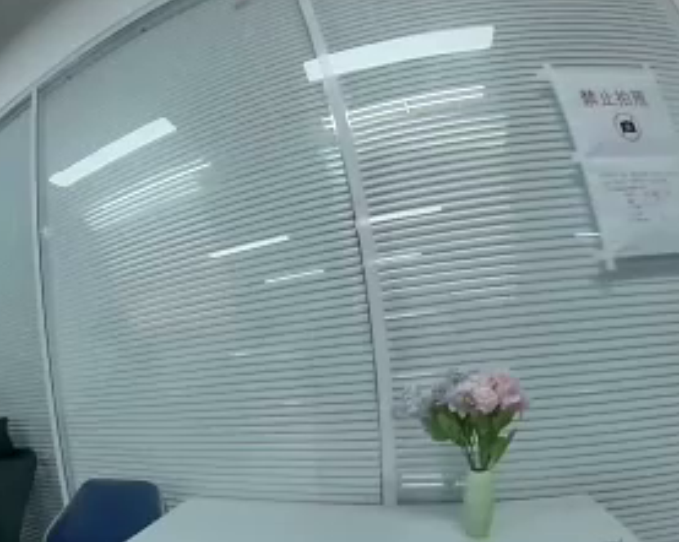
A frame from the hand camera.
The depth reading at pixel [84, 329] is ninety-nine centimetres.
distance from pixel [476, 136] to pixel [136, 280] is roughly ninety-seven centimetres
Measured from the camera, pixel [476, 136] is ninety-three centimetres away.
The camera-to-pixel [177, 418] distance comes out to eighty-nine centimetres.
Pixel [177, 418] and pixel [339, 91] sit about ninety-seven centimetres from each other.
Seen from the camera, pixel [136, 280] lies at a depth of ninety-nine centimetres.
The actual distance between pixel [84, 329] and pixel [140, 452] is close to forty-five centimetres.
